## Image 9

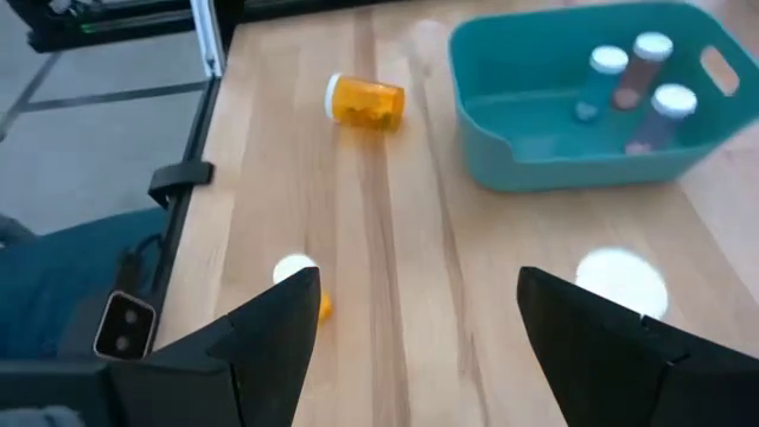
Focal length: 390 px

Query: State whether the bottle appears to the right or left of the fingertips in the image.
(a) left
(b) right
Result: (b)
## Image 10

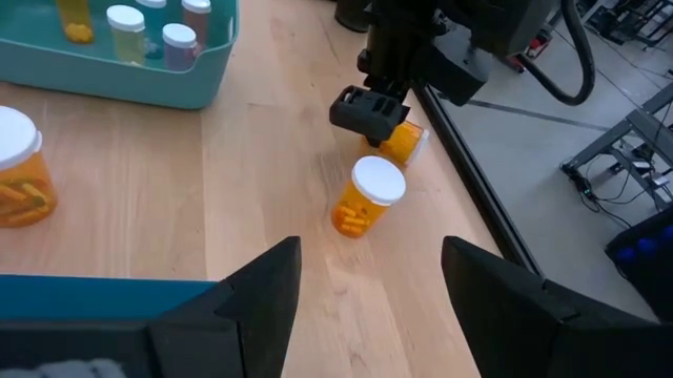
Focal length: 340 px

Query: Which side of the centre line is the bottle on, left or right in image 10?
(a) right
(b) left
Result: (b)
